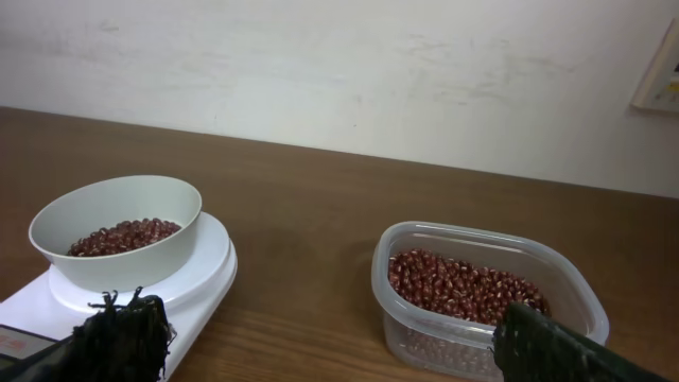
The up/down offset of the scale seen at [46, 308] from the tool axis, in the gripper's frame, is 121mm down.
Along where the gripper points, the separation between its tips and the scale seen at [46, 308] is 129mm.
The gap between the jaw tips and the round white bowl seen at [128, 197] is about 304mm.
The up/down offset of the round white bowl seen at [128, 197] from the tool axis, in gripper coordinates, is 70mm down.
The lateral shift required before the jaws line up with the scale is 225mm left.
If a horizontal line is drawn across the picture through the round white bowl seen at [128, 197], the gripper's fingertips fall below it.
